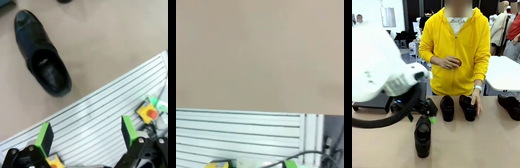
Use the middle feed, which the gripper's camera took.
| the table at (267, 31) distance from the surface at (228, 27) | 8cm |
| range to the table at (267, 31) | 43cm |
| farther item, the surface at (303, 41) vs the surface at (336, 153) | The surface at (336, 153) |
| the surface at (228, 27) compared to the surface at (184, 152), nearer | The surface at (228, 27) |
